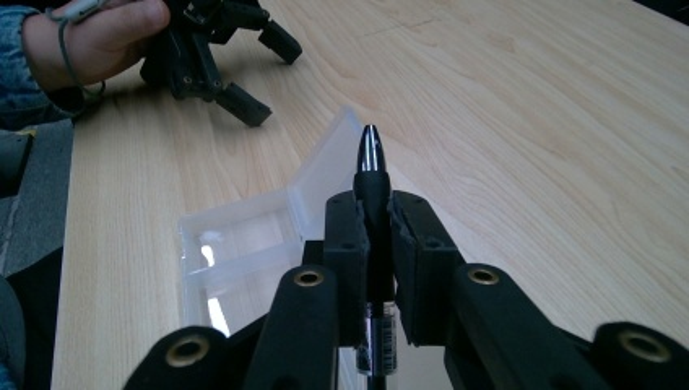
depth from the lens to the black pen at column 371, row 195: 102 mm
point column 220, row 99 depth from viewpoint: 275 mm
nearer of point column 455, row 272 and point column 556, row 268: point column 455, row 272
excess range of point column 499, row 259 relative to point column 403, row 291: 135 mm
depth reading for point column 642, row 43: 347 mm
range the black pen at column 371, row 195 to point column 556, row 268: 168 mm
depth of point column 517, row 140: 277 mm
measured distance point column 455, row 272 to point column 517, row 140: 242 mm
